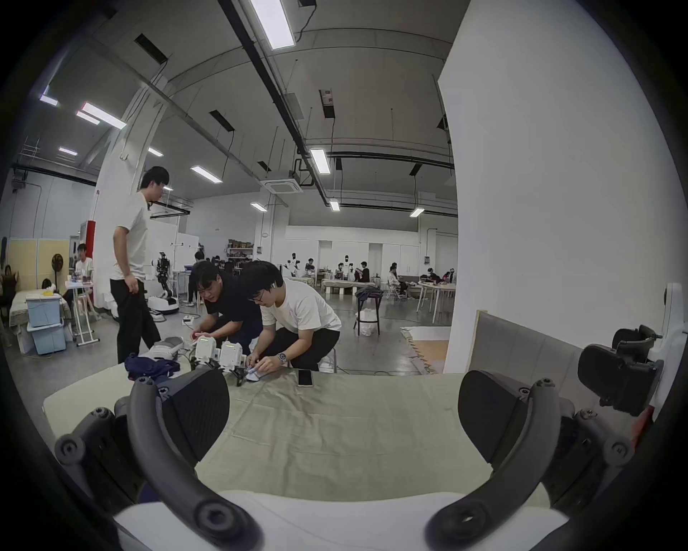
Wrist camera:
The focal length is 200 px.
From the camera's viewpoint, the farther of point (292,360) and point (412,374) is point (412,374).
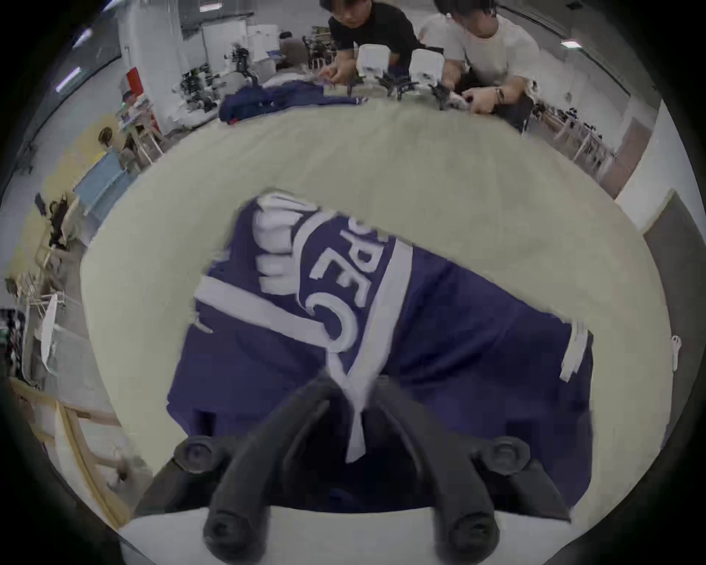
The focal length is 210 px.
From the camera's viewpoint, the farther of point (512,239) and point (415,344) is point (512,239).
